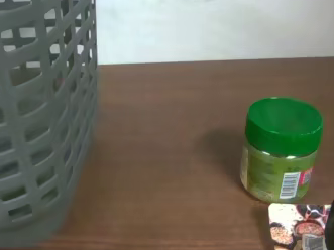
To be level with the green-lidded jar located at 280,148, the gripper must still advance 0.162 meters.
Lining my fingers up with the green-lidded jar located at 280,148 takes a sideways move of 0.102 meters to the right.
